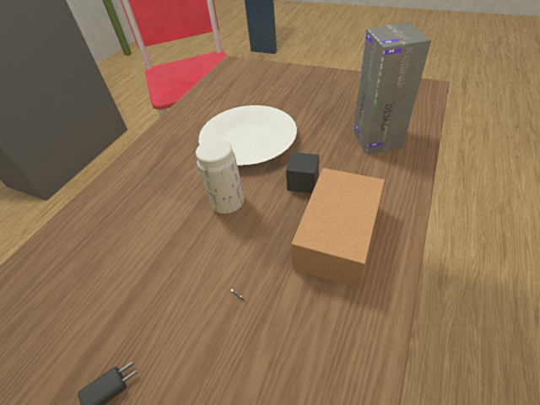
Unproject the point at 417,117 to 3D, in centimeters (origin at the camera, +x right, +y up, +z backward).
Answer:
(32.3, 18.6, -72.7)

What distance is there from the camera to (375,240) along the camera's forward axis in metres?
0.521

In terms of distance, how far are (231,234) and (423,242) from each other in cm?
30.3

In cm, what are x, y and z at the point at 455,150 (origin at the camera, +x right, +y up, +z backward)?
(100.1, 28.0, -179.3)

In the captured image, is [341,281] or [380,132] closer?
[341,281]

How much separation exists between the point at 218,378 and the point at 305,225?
223 millimetres

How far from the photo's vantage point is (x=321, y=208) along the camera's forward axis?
48.6cm

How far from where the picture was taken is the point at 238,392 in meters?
0.393

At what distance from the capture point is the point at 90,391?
0.391 metres

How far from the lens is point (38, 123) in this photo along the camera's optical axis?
64.78 inches

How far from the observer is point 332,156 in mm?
663

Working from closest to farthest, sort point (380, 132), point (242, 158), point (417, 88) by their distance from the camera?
1. point (417, 88)
2. point (380, 132)
3. point (242, 158)

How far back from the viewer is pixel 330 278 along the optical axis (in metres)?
0.477

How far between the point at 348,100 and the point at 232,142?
0.303 meters

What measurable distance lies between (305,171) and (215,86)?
0.467 m

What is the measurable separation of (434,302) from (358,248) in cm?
99.7

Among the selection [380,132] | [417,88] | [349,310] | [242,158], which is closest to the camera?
[349,310]

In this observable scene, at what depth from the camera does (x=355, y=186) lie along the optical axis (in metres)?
0.512

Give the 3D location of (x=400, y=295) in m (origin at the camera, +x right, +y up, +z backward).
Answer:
(0.179, -0.128, -0.457)

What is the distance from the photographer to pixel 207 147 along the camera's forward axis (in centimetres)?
51.4

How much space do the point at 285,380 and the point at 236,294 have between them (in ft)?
0.428

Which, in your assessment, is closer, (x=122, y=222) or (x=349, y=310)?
(x=349, y=310)

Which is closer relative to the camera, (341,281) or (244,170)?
(341,281)
